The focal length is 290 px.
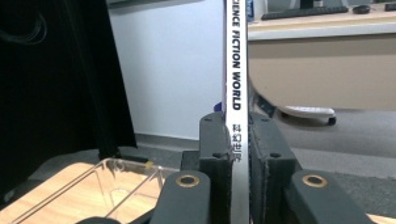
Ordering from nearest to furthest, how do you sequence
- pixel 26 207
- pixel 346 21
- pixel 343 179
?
1. pixel 26 207
2. pixel 346 21
3. pixel 343 179

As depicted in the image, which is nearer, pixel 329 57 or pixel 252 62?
pixel 329 57

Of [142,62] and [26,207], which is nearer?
[26,207]

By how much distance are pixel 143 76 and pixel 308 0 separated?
1.107 metres

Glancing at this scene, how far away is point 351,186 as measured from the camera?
1307 millimetres

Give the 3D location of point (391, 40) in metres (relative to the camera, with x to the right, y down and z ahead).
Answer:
(0.792, -0.296, 1.130)

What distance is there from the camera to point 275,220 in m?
0.080

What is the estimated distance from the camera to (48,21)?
1.500 meters

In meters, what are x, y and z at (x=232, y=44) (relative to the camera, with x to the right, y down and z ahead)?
(0.013, -0.024, 0.103)

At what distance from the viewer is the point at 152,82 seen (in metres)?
1.816

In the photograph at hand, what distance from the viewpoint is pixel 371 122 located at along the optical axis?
1.805 m

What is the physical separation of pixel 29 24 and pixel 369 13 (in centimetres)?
160.5

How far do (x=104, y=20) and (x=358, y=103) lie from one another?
134.0 cm

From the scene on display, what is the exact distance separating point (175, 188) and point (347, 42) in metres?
1.357

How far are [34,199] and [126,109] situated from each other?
122.6 cm

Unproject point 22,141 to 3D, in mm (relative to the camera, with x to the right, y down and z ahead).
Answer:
(-930, 155, 1551)

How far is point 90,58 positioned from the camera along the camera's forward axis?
1.587 m

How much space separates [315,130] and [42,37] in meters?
1.678

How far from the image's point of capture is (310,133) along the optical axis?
1.808 meters

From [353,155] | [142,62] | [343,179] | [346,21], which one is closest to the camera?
[346,21]

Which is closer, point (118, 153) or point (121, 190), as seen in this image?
point (121, 190)

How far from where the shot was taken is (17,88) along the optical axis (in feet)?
4.807

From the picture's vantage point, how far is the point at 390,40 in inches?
44.56
